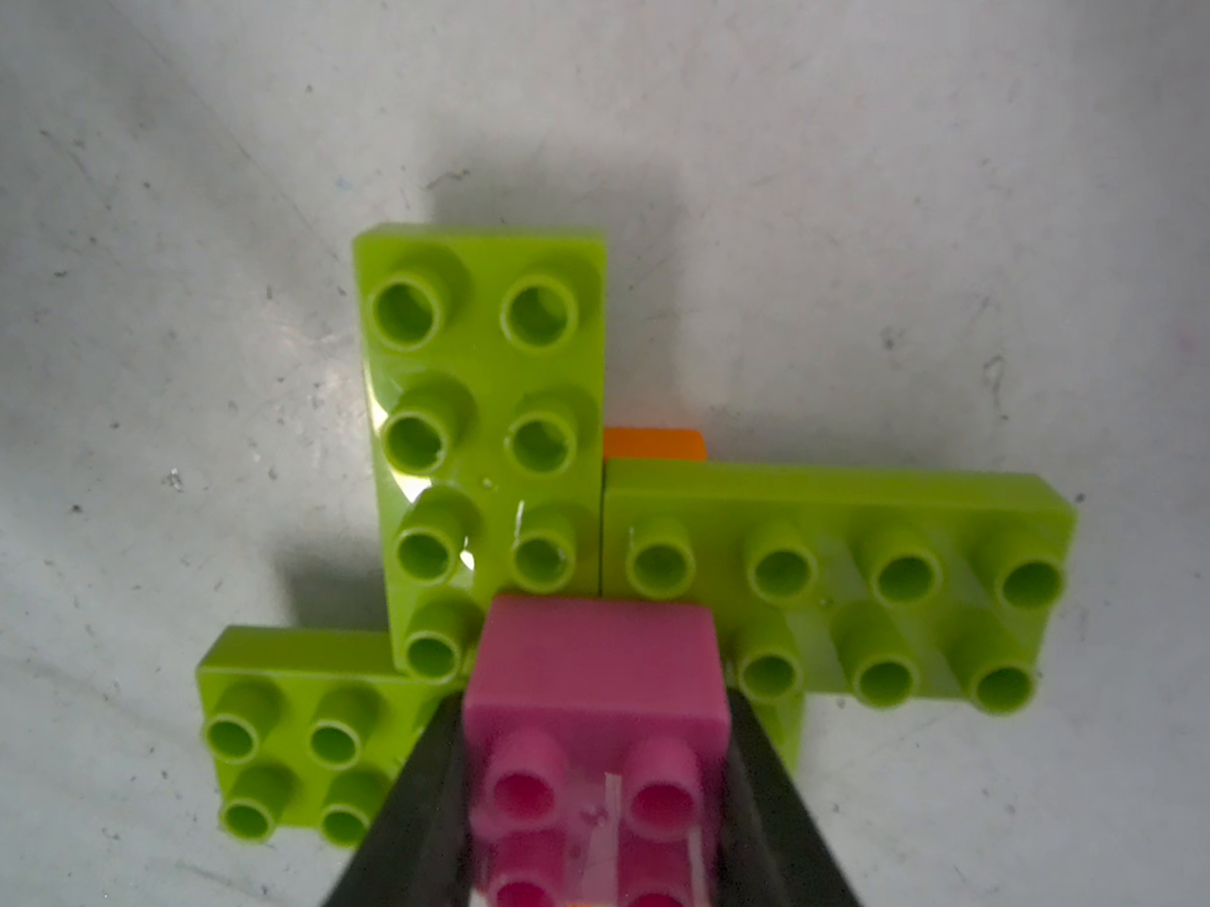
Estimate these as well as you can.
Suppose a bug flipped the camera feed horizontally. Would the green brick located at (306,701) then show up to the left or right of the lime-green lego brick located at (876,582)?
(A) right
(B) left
(A) right
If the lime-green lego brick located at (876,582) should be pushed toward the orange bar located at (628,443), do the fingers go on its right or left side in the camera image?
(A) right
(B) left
(A) right
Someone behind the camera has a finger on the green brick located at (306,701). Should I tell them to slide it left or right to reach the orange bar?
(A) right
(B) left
(A) right
